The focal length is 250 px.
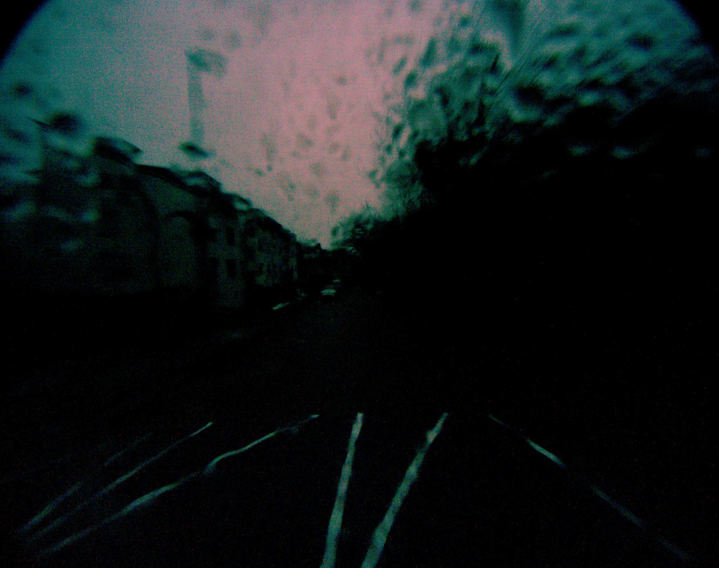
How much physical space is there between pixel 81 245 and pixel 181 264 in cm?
536

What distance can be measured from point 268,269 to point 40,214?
17927mm

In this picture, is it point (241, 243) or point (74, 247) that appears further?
point (241, 243)

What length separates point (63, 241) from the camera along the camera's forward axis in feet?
51.0

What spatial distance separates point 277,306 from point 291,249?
1114 inches

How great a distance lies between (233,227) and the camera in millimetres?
22149

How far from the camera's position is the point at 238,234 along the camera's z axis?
2300 cm

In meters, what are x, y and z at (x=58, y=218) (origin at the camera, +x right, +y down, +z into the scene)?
(-18.47, -4.20, 15.44)

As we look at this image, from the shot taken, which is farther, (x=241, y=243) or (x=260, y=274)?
(x=260, y=274)

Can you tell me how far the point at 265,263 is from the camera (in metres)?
30.3

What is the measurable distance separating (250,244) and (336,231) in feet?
164

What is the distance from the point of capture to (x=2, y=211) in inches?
602

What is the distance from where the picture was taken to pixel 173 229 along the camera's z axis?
56.4ft

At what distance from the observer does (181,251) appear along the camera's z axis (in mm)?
17314

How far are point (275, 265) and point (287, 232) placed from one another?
961 centimetres

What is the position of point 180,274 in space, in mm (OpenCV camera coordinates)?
(-12470, -872, 17411)

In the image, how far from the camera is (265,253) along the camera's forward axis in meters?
30.4

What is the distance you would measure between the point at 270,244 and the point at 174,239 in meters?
15.3

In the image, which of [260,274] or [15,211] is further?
[260,274]

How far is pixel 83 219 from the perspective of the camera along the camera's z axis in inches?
610

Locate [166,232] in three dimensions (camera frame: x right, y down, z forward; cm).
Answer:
(-1323, -367, 1719)
